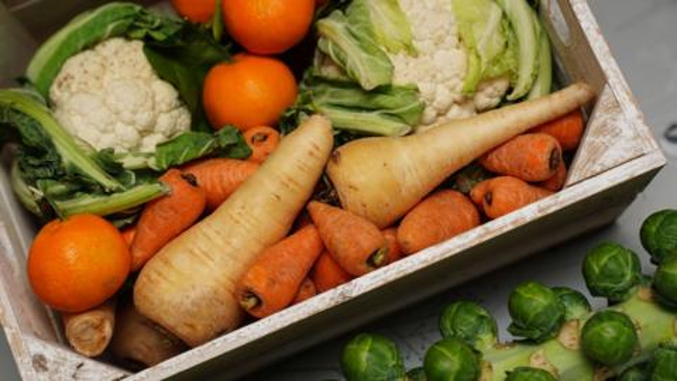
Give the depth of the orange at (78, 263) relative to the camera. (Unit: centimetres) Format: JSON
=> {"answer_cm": 102.2}
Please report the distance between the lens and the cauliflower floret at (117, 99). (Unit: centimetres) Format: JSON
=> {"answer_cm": 111.9}
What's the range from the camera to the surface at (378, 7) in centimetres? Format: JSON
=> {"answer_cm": 109.8}
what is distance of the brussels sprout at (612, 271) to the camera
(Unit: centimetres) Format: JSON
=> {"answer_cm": 100.9}
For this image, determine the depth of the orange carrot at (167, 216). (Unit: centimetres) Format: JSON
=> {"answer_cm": 106.8}
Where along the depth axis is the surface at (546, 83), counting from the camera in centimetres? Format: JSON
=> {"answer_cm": 110.0}
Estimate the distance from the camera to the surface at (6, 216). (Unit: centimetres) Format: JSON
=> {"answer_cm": 108.2}
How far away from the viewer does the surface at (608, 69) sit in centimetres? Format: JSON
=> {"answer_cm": 101.5}
